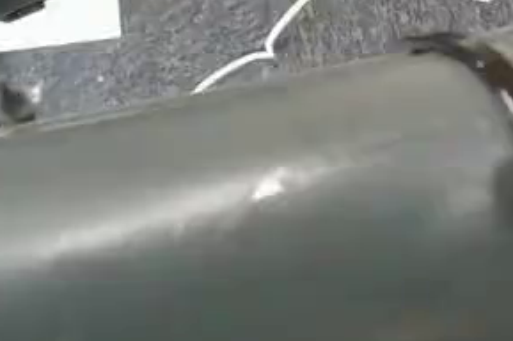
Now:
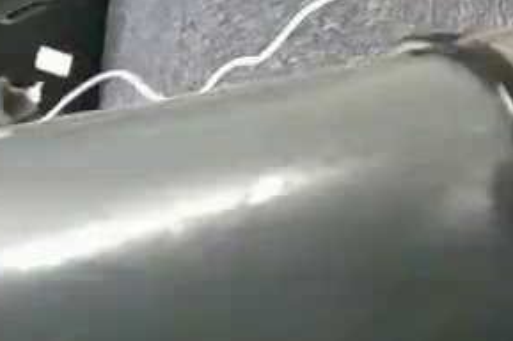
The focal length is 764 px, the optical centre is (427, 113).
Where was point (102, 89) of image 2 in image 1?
out of view
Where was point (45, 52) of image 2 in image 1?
out of view
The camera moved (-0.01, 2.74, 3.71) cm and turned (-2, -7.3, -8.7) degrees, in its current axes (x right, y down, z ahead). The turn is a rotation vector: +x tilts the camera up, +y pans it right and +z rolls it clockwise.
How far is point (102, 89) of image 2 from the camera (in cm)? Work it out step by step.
Same point in image 1: out of view, so can't triangulate
Depth by eye ≈ 131.7 cm
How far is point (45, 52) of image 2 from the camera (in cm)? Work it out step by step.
Same point in image 1: out of view, so can't triangulate
Depth by eye ≈ 125.9 cm
